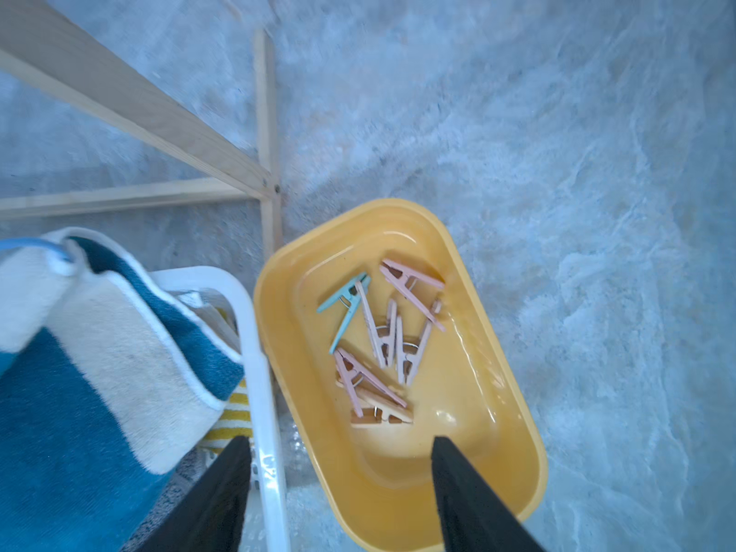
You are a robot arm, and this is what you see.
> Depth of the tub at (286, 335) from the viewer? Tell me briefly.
I'd say 27.1 centimeters.
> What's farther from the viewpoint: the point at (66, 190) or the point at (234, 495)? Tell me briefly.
The point at (66, 190) sits farther back.
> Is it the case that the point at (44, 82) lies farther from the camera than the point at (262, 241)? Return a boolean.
false
